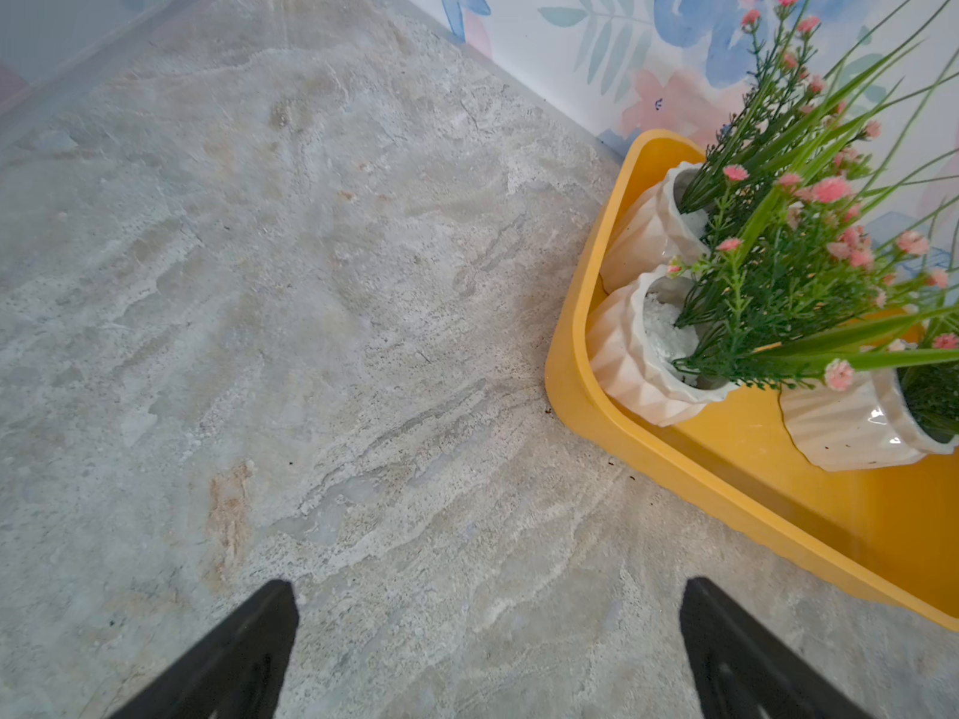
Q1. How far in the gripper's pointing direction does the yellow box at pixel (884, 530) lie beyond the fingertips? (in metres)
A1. ~0.184 metres

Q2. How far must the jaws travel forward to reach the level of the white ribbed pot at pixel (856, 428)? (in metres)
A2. ~0.194 metres

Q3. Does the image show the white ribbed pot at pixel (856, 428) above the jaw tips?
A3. Yes

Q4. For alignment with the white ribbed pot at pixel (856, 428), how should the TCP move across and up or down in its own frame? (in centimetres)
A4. 28.2 centimetres right / 9.2 centimetres down

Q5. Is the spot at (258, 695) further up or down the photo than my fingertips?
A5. Down

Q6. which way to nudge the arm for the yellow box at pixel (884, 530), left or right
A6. Right

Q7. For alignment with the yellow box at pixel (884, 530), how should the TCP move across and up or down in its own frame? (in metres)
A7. 0.337 metres right / 0.184 metres down

